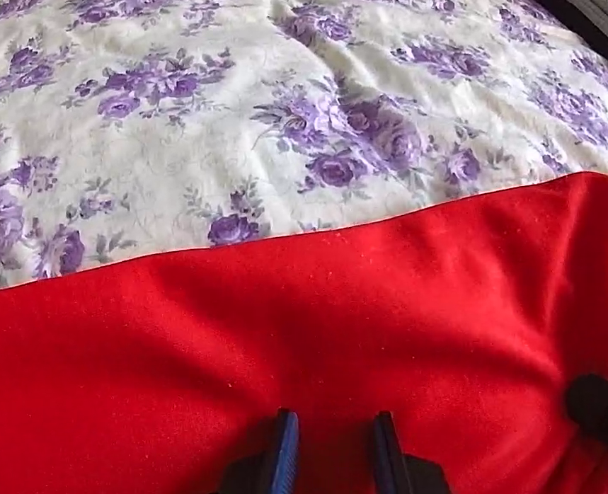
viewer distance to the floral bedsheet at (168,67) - 6.9 inches.
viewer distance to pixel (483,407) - 4.6 inches.
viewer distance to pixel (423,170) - 6.6 inches.
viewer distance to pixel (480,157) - 7.0 inches.
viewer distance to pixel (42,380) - 4.0 inches.
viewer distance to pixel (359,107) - 7.1 inches.
